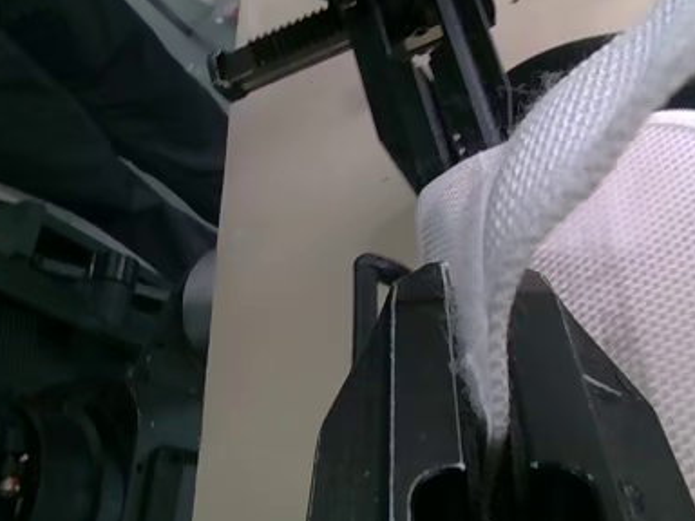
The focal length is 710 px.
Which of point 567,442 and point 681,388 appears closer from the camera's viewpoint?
point 567,442

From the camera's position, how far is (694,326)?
0.093m

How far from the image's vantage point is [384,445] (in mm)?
62

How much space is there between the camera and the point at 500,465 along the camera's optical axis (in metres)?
0.065

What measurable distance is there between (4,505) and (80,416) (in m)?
0.046

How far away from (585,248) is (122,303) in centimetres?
56.9

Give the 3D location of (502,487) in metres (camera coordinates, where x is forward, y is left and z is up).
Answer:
(0.065, -0.014, -0.021)

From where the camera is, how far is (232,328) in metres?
0.244

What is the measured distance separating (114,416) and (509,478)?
0.276m

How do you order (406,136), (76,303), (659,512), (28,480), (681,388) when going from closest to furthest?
(659,512) < (681,388) < (406,136) < (28,480) < (76,303)

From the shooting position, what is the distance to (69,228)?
69.9cm

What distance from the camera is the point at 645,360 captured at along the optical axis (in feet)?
0.305

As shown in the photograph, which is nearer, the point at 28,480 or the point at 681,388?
the point at 681,388

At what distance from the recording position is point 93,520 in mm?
285

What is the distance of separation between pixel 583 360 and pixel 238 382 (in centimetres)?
17.9

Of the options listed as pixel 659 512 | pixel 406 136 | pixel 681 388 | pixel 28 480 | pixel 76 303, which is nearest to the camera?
pixel 659 512

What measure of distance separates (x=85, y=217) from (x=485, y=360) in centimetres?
85.5

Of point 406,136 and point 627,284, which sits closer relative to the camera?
point 627,284

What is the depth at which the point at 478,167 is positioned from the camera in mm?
125

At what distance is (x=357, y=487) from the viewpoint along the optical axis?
0.061 meters

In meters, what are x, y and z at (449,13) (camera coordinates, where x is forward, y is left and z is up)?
(0.153, -0.023, 0.055)

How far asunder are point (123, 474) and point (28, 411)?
4.5cm

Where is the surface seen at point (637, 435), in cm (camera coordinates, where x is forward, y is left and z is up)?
(6.2, -2.6, -1.6)
